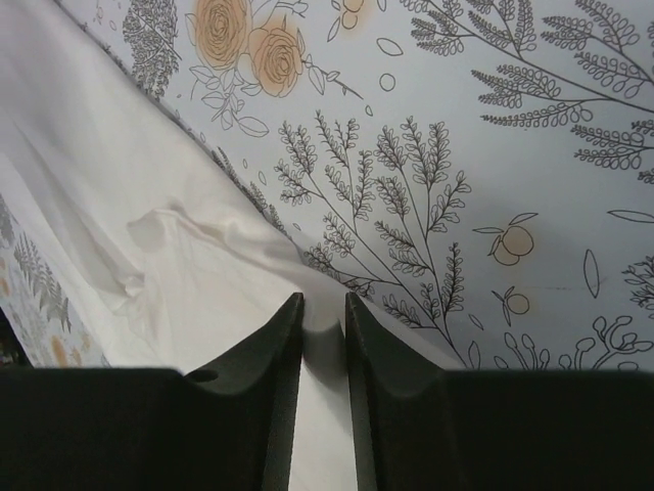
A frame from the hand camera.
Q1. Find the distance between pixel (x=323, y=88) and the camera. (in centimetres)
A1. 15.7

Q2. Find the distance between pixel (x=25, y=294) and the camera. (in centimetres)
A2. 48.4

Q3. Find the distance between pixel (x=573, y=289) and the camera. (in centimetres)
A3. 11.7

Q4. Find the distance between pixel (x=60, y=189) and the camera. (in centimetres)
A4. 33.6

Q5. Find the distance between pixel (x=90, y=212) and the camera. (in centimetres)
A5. 31.2

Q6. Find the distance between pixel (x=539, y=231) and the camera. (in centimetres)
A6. 12.0

